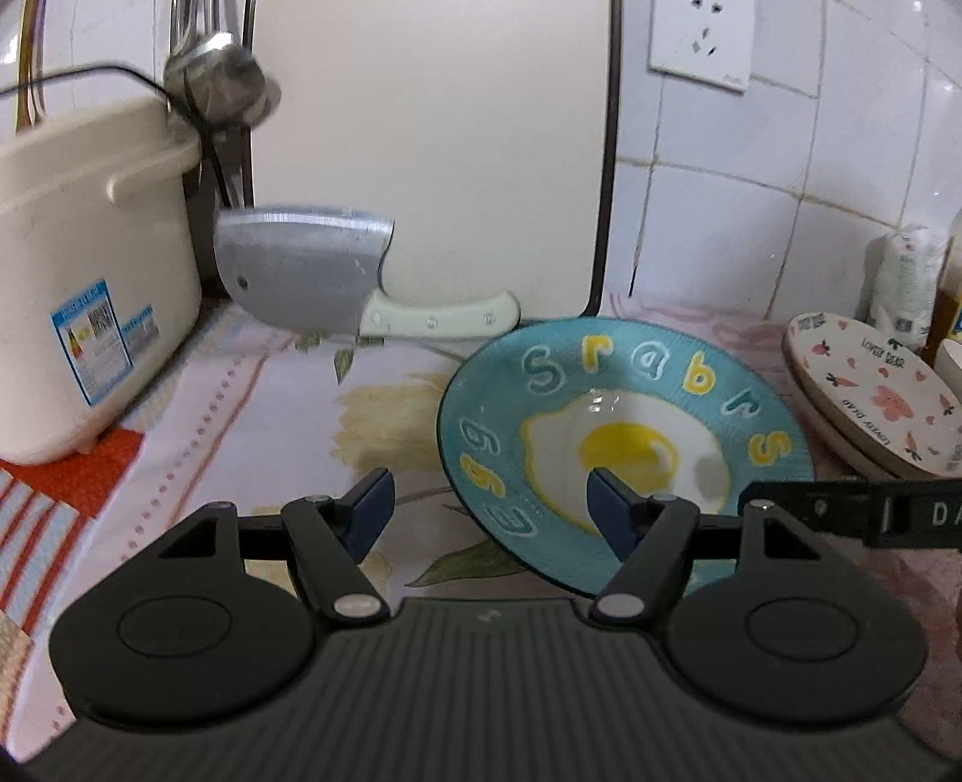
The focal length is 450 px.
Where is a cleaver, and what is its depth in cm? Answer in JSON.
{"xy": [306, 277], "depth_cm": 31.7}
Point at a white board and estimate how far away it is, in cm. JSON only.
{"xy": [433, 151], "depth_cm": 28.3}
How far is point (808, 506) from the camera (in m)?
0.126
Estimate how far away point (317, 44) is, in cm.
24.4
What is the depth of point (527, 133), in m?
0.273
